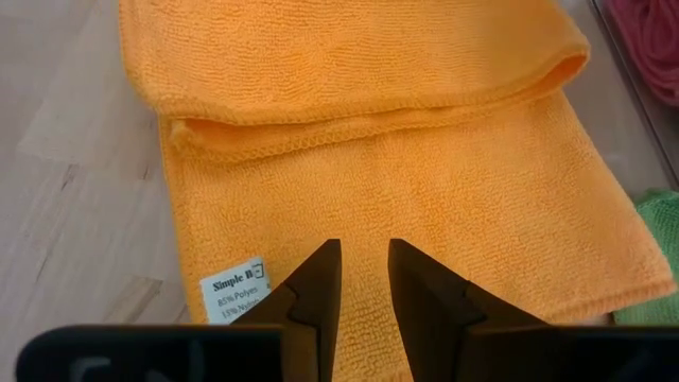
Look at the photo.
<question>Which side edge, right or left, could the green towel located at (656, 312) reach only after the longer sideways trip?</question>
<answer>Left</answer>
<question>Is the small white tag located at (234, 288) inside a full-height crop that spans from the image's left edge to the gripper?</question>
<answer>Yes</answer>
